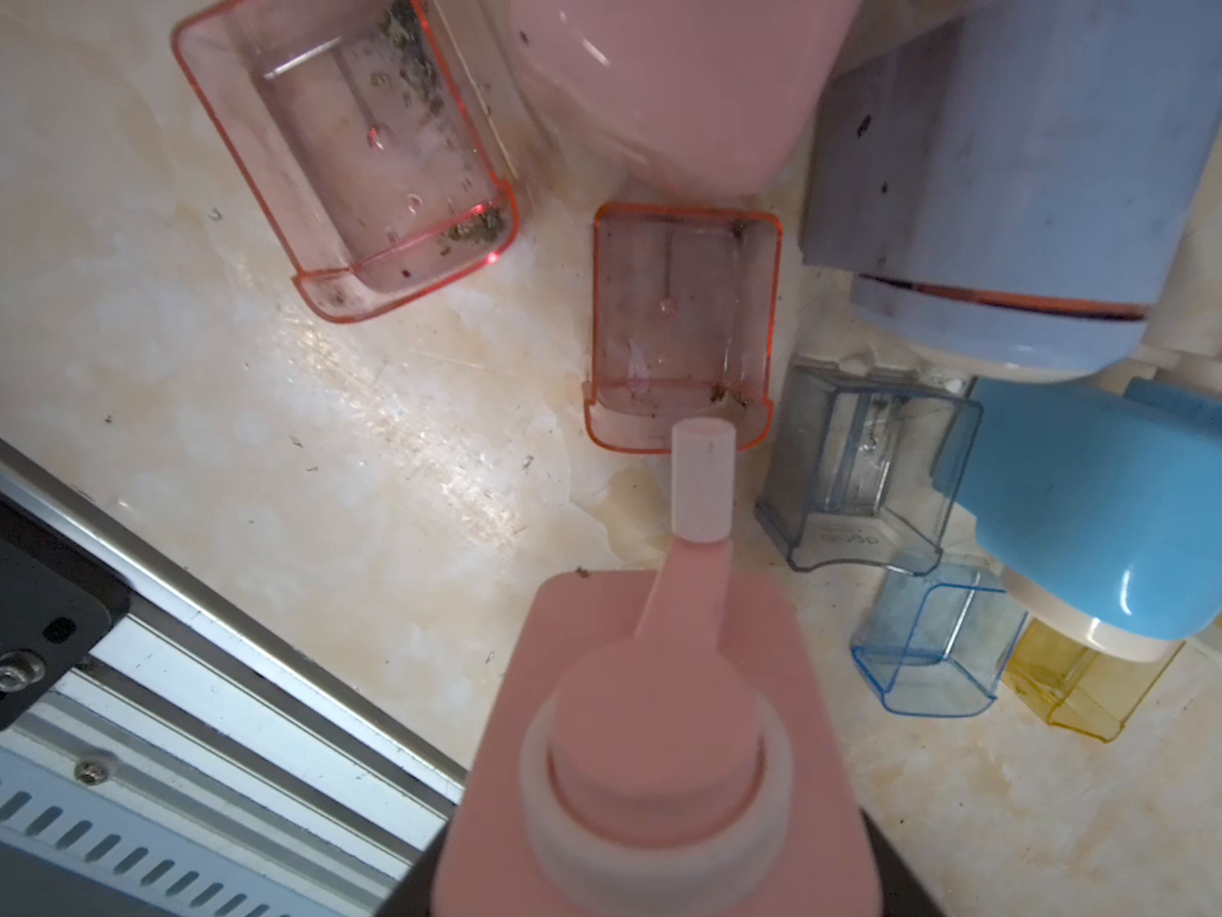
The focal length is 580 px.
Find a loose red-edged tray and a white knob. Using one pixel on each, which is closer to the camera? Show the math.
Loose red-edged tray: pixel (348, 163), depth ≈ 15.6 cm
White knob: pixel (704, 485), depth ≈ 12.1 cm
Depths: 12.1 < 15.6
Closer: white knob
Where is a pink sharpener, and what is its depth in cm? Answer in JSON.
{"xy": [661, 717], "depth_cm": 7.6}
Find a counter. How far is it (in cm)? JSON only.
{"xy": [267, 403], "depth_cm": 17.8}
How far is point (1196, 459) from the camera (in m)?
0.150
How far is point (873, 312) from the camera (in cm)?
14.3
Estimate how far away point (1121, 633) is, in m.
0.172
